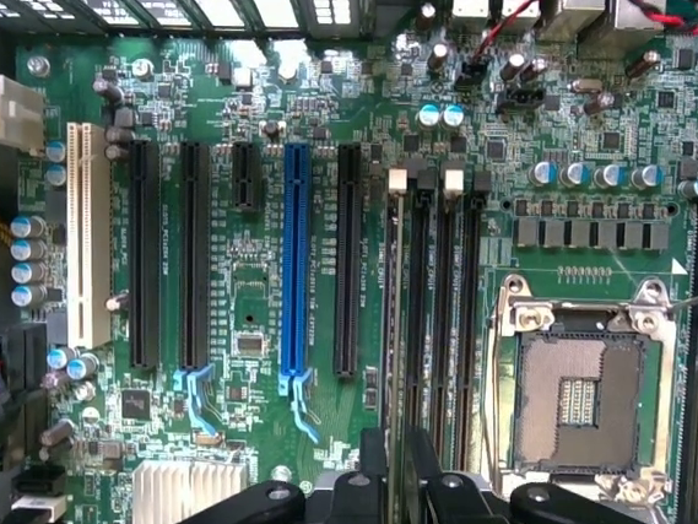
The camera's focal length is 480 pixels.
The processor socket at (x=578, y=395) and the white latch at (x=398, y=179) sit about 11.6 cm from each other.
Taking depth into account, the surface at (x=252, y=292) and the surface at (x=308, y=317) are 2.5 cm apart.
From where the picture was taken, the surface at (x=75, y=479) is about 20.6 cm away.
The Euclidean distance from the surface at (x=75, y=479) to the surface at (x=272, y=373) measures 9.7 cm.
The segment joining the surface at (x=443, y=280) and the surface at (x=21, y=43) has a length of 19.6 cm.
